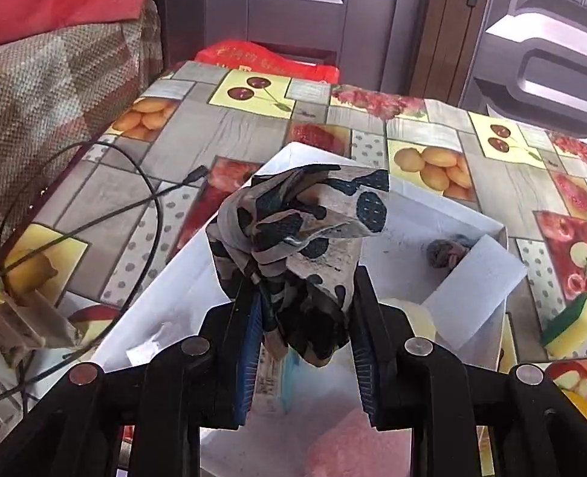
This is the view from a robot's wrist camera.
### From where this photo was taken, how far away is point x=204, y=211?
~372 mm

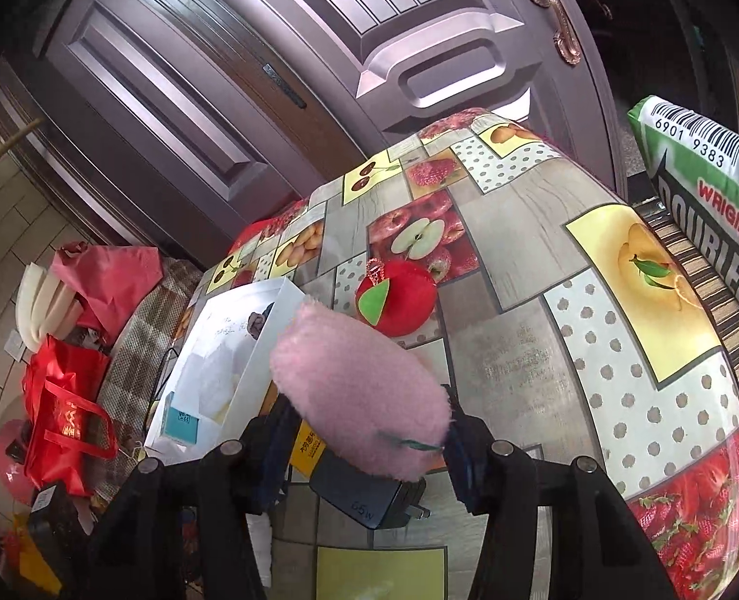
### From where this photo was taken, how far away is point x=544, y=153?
~280 mm

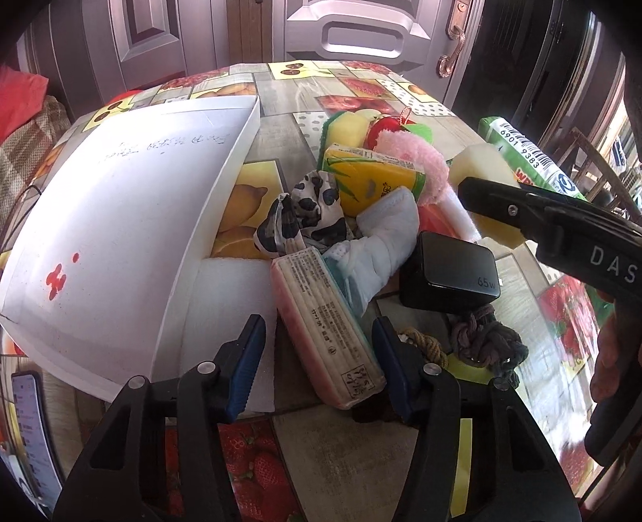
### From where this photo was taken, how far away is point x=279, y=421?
~117 mm

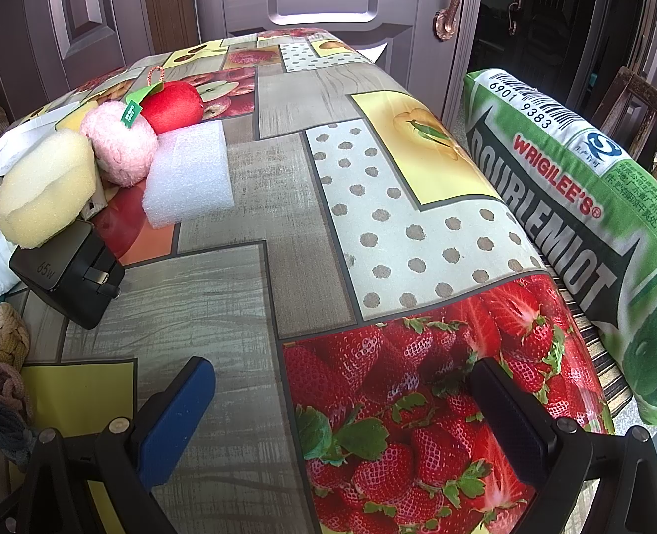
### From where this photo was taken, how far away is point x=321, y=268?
~143 mm

